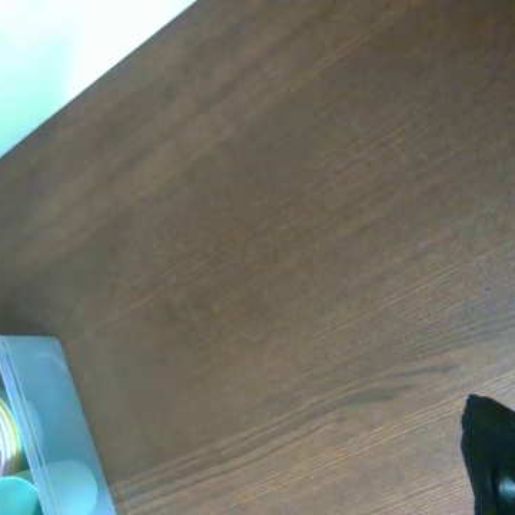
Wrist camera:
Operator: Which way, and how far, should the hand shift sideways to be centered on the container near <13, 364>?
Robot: Left by 176 mm
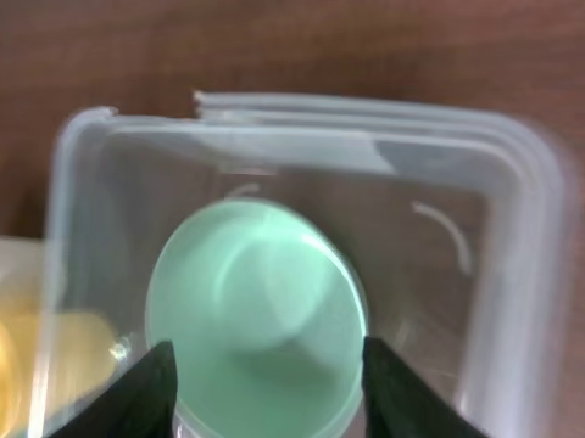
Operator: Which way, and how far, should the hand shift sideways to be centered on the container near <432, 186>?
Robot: Right by 83 mm
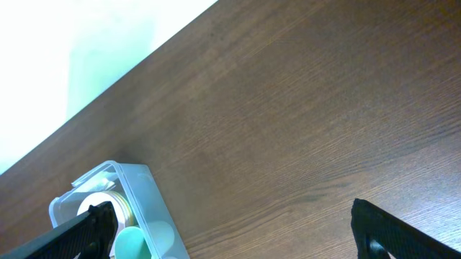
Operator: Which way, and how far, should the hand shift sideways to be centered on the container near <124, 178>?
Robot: Left by 180 mm
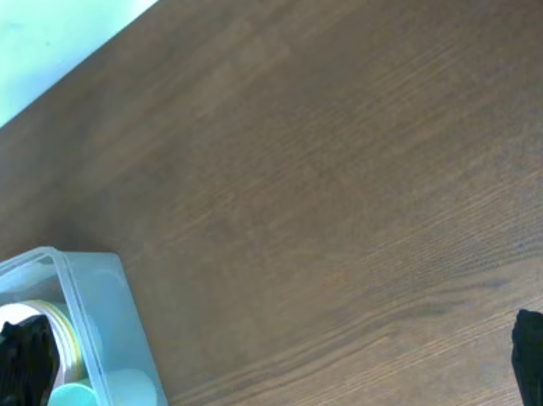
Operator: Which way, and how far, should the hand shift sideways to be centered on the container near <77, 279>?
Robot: Left by 176 mm
